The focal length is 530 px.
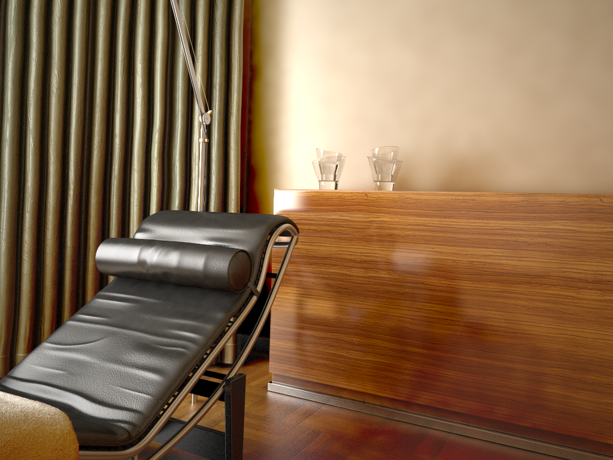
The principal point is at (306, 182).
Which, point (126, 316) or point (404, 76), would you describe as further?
point (404, 76)

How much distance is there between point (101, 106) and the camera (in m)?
2.58

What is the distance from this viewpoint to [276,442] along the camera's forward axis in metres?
1.86

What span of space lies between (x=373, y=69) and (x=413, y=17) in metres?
0.31

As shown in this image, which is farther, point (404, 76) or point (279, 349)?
point (404, 76)

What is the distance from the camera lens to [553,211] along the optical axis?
1826 mm

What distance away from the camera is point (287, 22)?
2883 mm

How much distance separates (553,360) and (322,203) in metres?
1.03

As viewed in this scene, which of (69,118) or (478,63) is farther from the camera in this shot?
(69,118)

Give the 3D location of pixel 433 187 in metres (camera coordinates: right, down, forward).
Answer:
(0.59, 0.02, 2.47)

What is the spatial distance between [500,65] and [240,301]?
5.16 ft

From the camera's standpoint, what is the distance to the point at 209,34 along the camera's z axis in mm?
2797

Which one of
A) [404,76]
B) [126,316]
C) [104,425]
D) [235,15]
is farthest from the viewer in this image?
[235,15]

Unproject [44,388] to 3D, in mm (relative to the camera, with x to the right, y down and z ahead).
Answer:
(-698, 549, 1410)

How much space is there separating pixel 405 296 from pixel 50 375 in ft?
4.10

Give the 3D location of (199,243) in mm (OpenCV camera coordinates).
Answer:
(-361, 205, 1778)

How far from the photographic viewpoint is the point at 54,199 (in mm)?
2483

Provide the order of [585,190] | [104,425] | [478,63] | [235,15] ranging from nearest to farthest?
[104,425] → [585,190] → [478,63] → [235,15]

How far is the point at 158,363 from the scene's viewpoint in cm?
140

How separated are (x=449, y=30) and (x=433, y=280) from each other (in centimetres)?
119

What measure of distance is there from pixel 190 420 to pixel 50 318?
1.41 metres

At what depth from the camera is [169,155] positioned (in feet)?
8.86

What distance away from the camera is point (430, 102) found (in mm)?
2491
